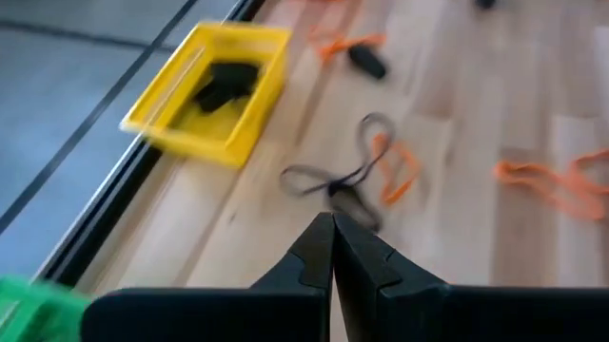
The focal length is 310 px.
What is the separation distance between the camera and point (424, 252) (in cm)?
24.0

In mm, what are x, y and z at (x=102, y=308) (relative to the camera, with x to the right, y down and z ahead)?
(-23, 15, 35)

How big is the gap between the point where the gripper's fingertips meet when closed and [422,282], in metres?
0.05

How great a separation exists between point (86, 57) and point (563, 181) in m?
2.42

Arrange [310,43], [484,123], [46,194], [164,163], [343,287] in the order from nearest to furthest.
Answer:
[343,287] → [484,123] → [164,163] → [310,43] → [46,194]

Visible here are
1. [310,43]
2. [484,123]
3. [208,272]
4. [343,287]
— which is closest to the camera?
[343,287]

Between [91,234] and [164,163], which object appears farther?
[164,163]

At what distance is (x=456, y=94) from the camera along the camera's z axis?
0.32 metres

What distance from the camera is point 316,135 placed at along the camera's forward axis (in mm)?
312

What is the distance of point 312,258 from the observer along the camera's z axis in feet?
0.23

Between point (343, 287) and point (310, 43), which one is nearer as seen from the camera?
point (343, 287)

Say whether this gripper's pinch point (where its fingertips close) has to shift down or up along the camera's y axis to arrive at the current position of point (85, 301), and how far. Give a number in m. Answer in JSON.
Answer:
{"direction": "down", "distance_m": 0.065}

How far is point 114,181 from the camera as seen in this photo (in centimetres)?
29.2

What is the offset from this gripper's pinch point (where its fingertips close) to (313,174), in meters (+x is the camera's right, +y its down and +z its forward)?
(-0.004, -0.018, 0.180)

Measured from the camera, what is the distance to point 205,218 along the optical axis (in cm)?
27.9

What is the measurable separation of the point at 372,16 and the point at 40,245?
1552mm

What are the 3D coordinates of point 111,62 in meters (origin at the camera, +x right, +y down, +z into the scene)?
(-1.182, -0.676, 1.853)

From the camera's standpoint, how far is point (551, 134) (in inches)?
10.95

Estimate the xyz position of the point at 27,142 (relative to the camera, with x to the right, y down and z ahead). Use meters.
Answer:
(-1.443, -0.157, 1.574)

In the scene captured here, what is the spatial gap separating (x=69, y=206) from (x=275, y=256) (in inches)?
58.75

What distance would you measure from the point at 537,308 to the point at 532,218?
25.8 cm

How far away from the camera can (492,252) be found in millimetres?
233

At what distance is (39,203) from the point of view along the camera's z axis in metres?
1.37

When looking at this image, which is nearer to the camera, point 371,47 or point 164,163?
point 164,163

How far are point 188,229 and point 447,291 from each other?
271 mm

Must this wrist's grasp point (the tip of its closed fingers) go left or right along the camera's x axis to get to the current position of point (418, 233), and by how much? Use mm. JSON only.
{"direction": "right", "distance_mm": 80}

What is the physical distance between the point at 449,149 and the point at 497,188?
0.05m
